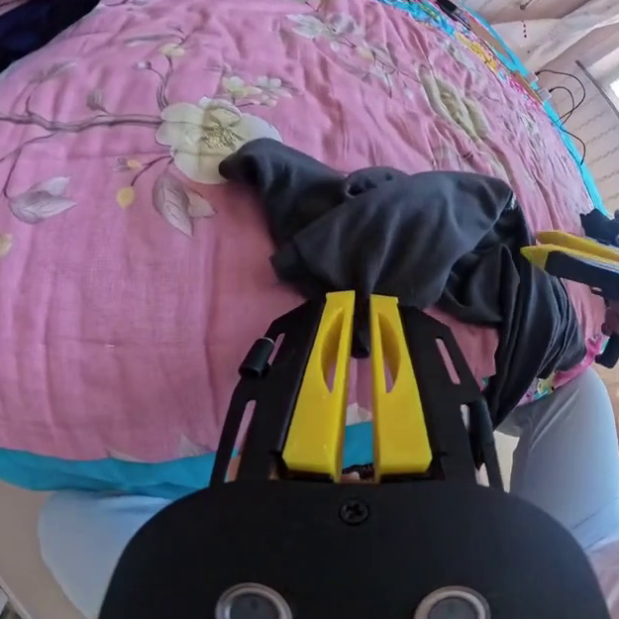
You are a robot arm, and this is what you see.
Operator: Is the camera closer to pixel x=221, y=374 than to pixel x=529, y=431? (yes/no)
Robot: yes
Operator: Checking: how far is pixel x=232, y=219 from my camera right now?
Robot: 18.3 centimetres
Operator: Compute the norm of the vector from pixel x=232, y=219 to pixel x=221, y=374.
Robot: 10.1 centimetres
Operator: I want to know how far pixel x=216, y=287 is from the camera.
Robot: 17.3 centimetres
